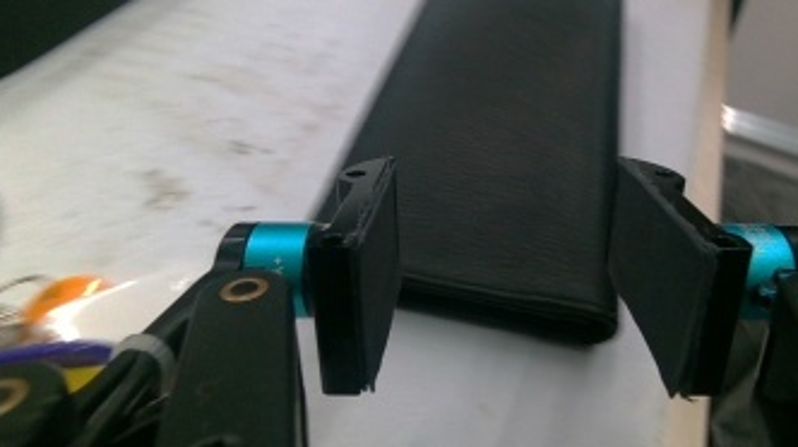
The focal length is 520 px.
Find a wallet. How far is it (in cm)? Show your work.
Pixel: (491, 118)
Edges: (349, 148), (616, 153)
Size in the image = sqrt((616 - 349)^2 + (153 - 148)^2) = 267 px
Real size: about 9.7 cm
Distance from the camera = focal length * real size / size in the image = 520 * 9.7 / 267 = 18.9 cm
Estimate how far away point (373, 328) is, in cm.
8.6
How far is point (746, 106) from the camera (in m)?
1.217
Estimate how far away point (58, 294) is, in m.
0.155
